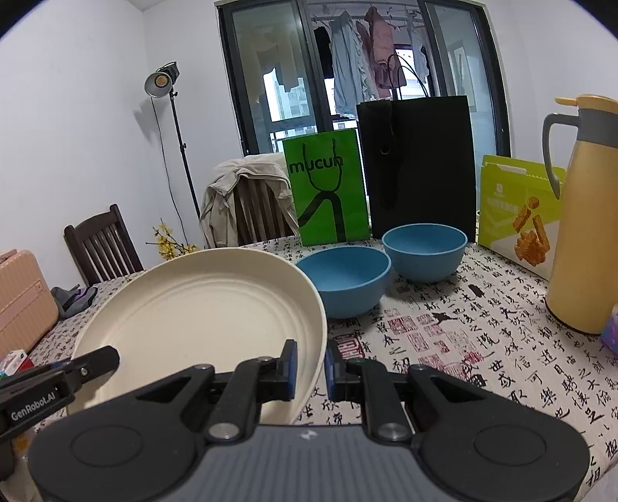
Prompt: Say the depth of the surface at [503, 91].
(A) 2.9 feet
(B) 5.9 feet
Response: (B)

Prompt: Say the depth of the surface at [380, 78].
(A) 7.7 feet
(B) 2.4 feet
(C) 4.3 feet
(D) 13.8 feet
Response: (A)

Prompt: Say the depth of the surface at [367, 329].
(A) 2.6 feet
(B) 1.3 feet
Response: (B)

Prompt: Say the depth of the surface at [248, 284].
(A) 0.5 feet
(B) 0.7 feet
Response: (B)

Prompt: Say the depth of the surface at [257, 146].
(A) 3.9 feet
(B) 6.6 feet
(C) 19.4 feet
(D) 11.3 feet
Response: (B)

